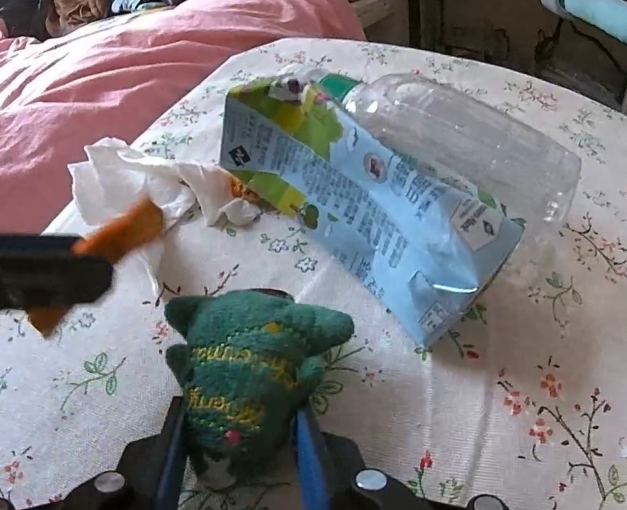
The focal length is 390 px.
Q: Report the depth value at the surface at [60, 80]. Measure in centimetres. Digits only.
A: 32
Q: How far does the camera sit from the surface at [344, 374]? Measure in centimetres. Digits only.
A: 14
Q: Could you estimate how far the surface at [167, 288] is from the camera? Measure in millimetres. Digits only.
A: 168
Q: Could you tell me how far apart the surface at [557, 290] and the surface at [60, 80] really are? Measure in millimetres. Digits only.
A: 451
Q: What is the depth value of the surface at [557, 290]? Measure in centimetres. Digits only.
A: 16
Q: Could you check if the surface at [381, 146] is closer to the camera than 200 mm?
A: yes
